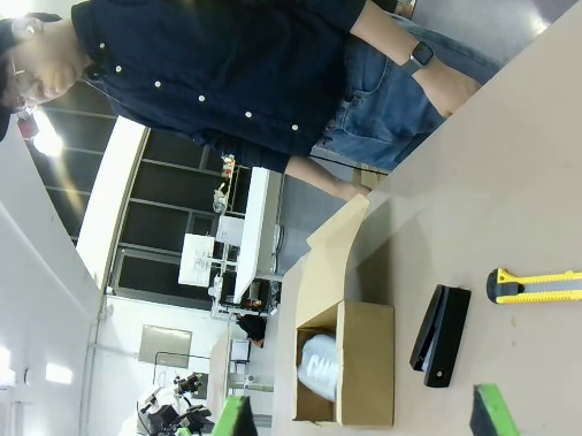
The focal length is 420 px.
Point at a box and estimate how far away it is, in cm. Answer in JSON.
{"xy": [361, 326], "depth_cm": 60.4}
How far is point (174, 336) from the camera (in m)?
5.790
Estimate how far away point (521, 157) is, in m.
0.416
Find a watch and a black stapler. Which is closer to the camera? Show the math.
Watch: pixel (423, 53), depth ~ 63.4 cm
Black stapler: pixel (441, 331), depth ~ 46.6 cm
Depths: 46.6 < 63.4
Answer: black stapler
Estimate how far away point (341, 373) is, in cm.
57.3
